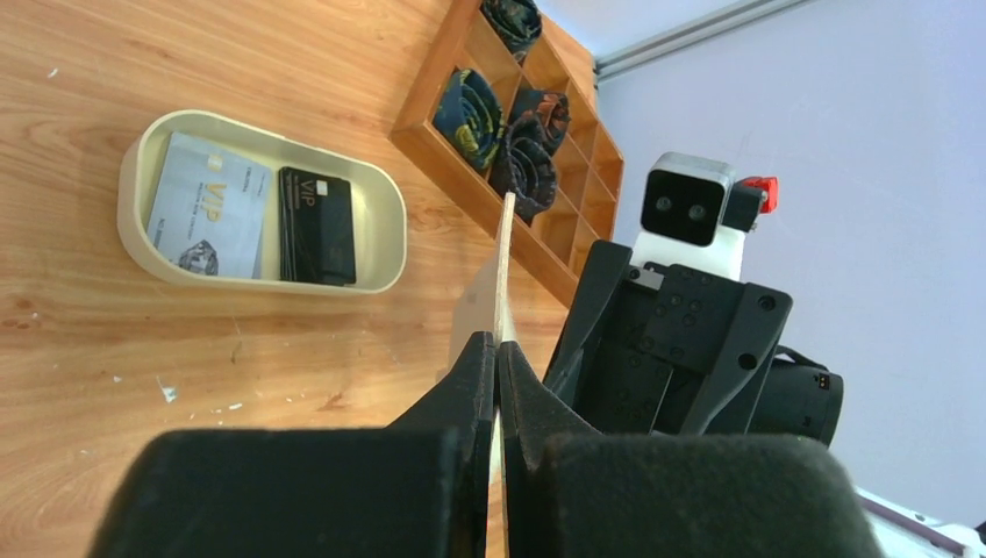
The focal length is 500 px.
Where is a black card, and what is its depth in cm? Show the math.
Location: (316, 194)
Edges: (317, 173), (318, 282)
Apparent size = sqrt((318 - 317)^2 + (282 - 173)^2) = 109 px
Physical size ≈ 8.5 cm
Distance from the camera = focal length * physical size / apparent size = 500 * 8.5 / 109 = 39.0 cm
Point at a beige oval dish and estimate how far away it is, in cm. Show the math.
Location: (269, 148)
Edges: (119, 192), (405, 213)
Apparent size = sqrt((405 - 119)^2 + (213 - 192)^2) = 287 px
Physical size ≈ 19.2 cm
Distance from the camera = focal length * physical size / apparent size = 500 * 19.2 / 287 = 33.4 cm
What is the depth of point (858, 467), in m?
0.670
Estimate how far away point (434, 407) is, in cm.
8.9
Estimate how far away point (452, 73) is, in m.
0.475
